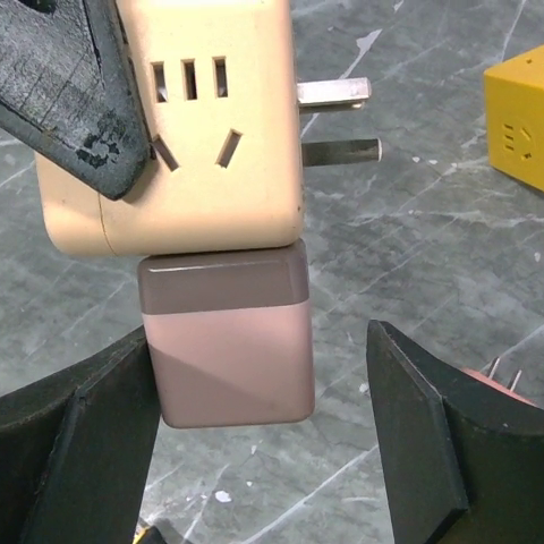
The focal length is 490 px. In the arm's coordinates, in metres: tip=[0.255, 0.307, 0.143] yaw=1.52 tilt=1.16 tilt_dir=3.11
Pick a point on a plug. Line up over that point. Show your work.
Plug: pixel (214, 198)
Going straight down, the gripper lands at: (269, 331)
Gap right in the picture ≈ -0.008 m
Gap up in the picture ≈ 0.020 m
Picture right, in the arm's axes = (cos(yaw), sin(yaw)) = (cos(1.52), sin(1.52)) = (0.051, 0.999)
Picture up, in the arm's axes = (-sin(yaw), cos(yaw)) = (-0.999, 0.051)
Move = gap right * picture right + gap up * picture up = -0.008 * (0.051, 0.999) + 0.020 * (-0.999, 0.051) = (-0.020, -0.007) m
Goal = tip + move = (0.255, 0.307) + (-0.020, -0.007) = (0.235, 0.300) m
Length of the move = sqrt((-0.020)^2 + (-0.007)^2) = 0.021 m
Lined up before the move (within 0.02 m)? 0.021 >= 0.02, so no
